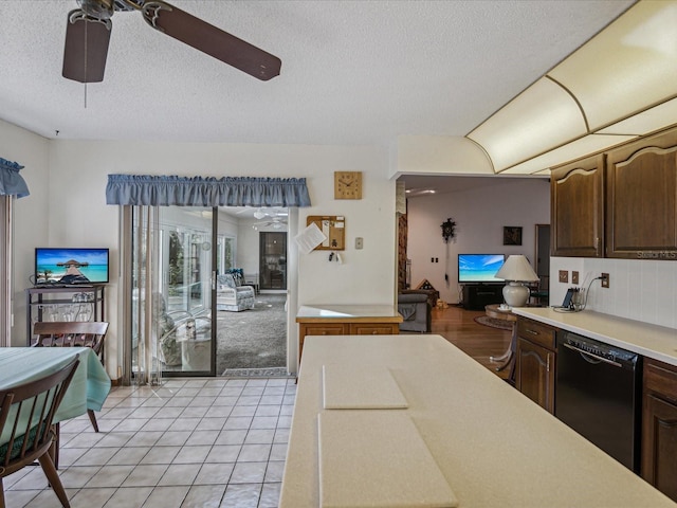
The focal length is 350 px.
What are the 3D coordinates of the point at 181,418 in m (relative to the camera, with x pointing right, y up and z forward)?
(-1.24, -1.30, 2.73)

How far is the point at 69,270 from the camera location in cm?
317

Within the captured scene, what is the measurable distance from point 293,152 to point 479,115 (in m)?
1.76

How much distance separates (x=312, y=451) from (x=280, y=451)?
5.75ft

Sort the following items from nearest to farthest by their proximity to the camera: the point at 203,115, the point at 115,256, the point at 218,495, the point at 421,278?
1. the point at 218,495
2. the point at 203,115
3. the point at 115,256
4. the point at 421,278

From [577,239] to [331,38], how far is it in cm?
216

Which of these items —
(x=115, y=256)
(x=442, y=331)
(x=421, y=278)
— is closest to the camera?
(x=115, y=256)

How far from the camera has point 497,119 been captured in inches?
105

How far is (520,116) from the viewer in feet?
8.38

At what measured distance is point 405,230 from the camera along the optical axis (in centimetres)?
778

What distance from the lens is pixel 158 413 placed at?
283 centimetres

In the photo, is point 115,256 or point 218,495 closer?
point 218,495

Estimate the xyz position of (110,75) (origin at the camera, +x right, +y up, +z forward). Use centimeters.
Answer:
(-138, 108, 210)

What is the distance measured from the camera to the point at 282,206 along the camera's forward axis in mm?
3430

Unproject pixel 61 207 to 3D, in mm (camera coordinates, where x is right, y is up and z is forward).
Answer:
(-2697, 449, 3377)

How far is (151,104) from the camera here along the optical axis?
8.25 feet

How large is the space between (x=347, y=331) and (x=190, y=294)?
186 centimetres

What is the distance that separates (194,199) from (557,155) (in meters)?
3.21

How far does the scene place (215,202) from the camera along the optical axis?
3365 millimetres

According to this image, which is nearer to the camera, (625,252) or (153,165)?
(625,252)

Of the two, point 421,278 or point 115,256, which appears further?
point 421,278

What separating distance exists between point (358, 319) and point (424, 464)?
2156 millimetres

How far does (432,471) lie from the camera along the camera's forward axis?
68 cm
